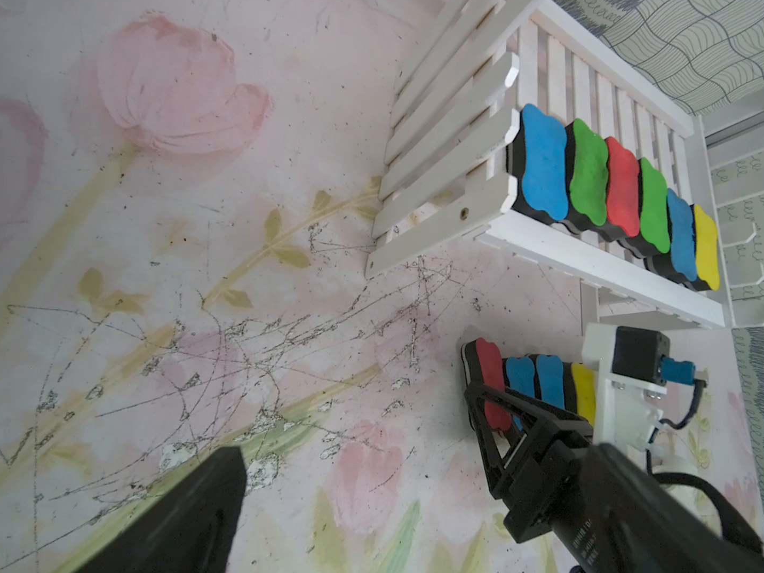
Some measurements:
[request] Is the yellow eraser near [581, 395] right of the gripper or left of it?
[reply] right
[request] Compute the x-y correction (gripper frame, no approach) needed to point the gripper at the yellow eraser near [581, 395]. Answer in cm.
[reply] right 17.8 centimeters, then down 20.2 centimeters
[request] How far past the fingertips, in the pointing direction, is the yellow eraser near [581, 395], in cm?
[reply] 22.0 centimeters
